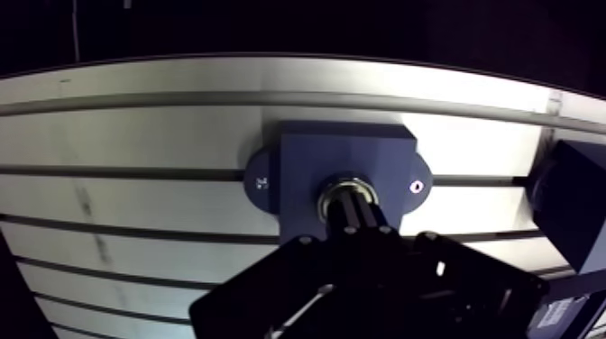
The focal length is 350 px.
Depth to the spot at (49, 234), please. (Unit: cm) About 24.3 cm.
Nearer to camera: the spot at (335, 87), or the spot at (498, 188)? The spot at (335, 87).
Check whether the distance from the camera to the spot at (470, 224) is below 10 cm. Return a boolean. False
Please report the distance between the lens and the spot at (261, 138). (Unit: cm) About 20.7 cm.
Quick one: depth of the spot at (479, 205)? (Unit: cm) About 22.8 cm.
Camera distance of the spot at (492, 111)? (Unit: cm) About 20.2 cm.
